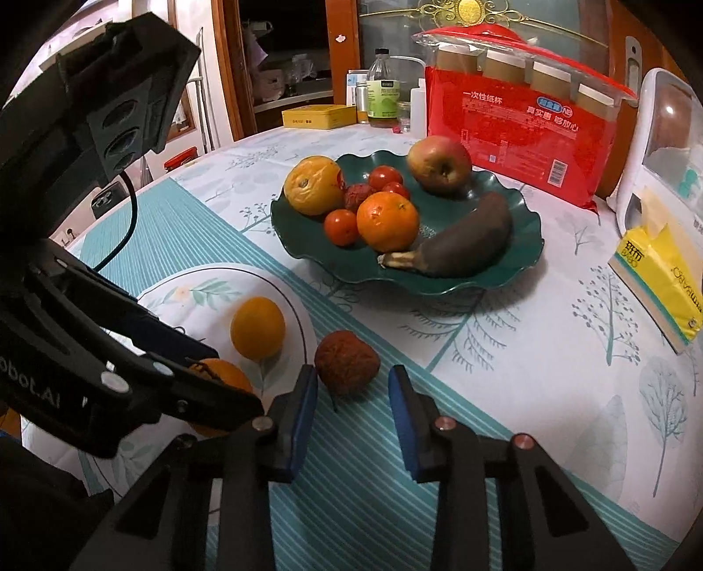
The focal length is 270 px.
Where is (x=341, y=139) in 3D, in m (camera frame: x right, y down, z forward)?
(-0.021, -0.316, 0.451)

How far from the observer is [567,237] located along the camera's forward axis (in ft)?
0.722

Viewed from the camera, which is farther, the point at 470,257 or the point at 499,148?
the point at 499,148

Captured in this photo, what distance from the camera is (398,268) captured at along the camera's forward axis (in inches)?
7.09

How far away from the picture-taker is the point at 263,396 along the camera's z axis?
134 millimetres

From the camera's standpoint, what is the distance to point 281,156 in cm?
40.2

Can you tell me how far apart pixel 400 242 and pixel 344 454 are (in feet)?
0.441

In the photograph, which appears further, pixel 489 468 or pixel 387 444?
pixel 387 444

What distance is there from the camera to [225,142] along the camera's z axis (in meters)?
1.227

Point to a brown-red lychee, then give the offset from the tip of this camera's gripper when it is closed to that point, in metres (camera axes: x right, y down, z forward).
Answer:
[347,362], offset (-0.003, -0.010, -0.013)

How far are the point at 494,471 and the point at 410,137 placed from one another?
55.3cm

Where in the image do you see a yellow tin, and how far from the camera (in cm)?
(318, 117), 50.9 cm

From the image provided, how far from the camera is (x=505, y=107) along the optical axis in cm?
24.1

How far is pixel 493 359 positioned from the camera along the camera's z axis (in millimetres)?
140

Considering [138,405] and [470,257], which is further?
[470,257]

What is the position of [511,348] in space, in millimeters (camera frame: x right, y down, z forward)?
(98, 28, 143)

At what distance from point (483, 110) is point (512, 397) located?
0.356 meters

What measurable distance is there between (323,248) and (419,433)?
6.13 inches

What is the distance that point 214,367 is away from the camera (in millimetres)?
111
